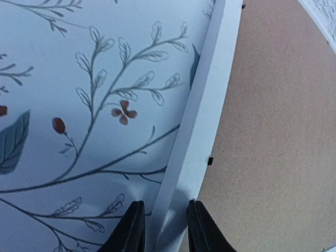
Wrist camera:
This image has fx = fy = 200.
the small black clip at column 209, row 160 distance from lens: 12cm
